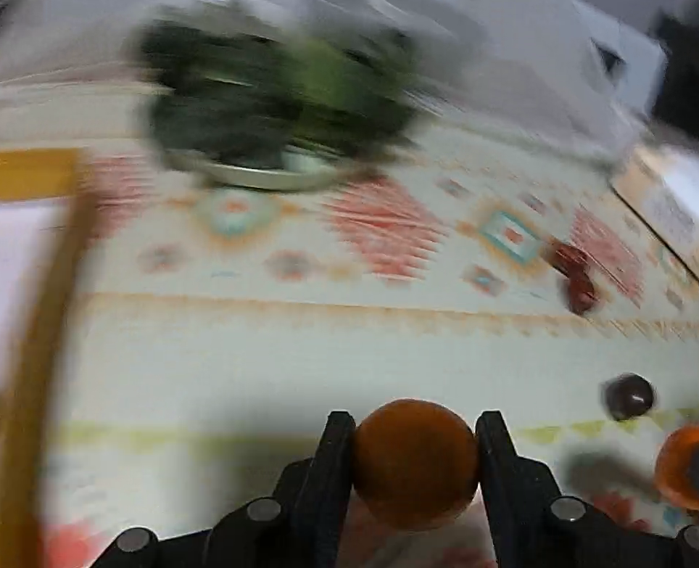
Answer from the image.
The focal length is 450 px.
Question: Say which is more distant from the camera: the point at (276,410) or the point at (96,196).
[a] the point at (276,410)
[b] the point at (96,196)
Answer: [b] the point at (96,196)

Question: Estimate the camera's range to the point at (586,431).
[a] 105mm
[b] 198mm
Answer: [b] 198mm

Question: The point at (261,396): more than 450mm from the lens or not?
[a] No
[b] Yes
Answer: [a] No

